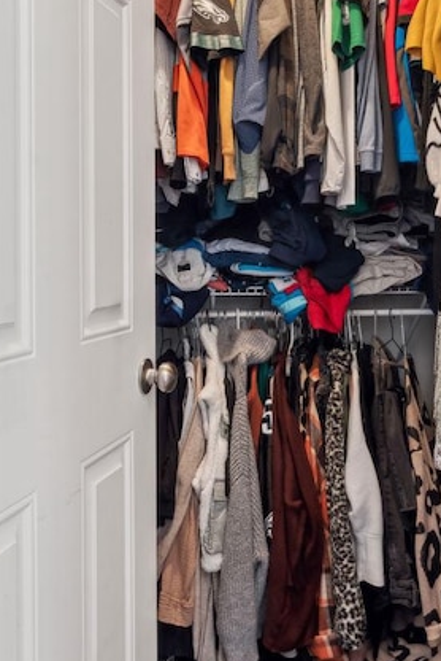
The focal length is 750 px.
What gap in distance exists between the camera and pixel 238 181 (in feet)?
6.02

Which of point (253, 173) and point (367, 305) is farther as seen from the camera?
point (367, 305)

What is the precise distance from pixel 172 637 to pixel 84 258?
1274 millimetres

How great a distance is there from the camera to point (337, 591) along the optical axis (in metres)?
1.97

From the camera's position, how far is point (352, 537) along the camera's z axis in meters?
1.99

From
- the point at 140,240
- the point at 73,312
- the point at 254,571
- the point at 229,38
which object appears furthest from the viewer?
the point at 254,571

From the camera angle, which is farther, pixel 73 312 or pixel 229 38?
pixel 229 38

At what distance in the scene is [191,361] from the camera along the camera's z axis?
2054 millimetres

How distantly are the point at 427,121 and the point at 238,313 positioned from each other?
0.77 metres

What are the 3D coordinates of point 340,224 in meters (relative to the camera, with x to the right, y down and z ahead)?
(0.34, -0.30, 2.06)

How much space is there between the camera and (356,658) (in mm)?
2067

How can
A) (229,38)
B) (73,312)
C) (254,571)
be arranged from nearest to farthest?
(73,312) → (229,38) → (254,571)

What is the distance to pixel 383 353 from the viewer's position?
2.10 metres

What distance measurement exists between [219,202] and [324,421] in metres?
0.65

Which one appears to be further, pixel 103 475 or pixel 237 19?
pixel 237 19

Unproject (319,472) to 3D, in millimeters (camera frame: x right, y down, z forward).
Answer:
(266, 372, 2013)

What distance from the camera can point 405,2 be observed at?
1.75 metres

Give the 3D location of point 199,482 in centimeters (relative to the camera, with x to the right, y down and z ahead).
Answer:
(-5, 38, 195)

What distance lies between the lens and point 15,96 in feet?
2.96

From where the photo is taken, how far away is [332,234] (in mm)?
2070

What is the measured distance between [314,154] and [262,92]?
198 mm

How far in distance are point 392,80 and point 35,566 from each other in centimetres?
139

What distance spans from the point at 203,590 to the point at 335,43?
56.5 inches
